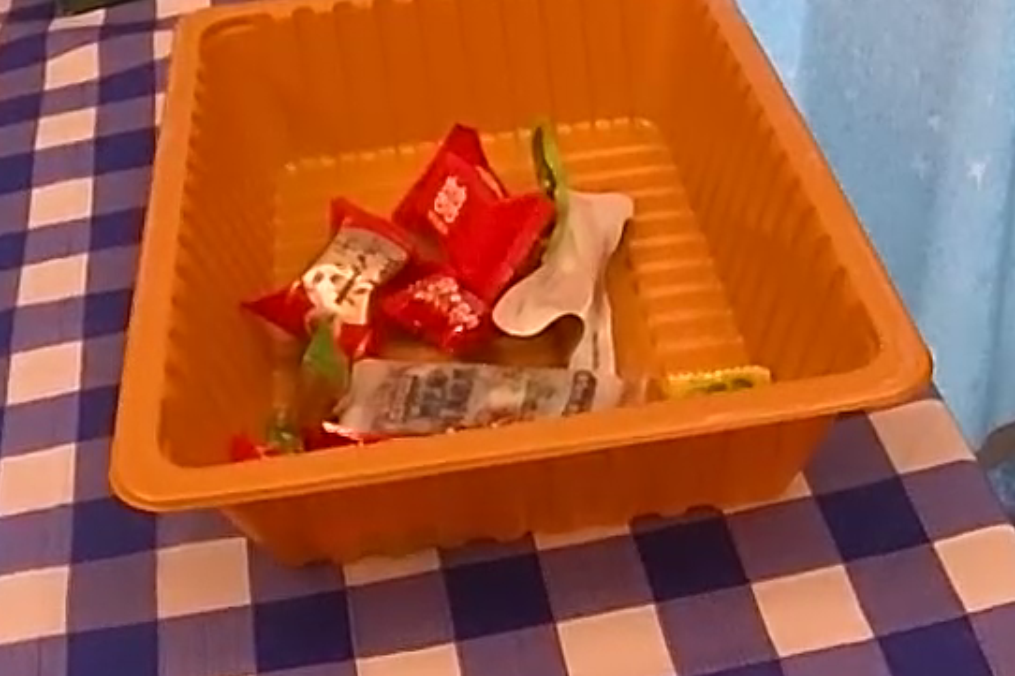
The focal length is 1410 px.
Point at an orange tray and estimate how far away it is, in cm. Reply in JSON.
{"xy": [306, 96], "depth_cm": 55.3}
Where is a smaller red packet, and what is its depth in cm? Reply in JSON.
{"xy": [431, 308], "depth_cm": 46.0}
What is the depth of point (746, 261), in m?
0.456
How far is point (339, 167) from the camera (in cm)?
56.0
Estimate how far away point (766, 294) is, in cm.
43.6
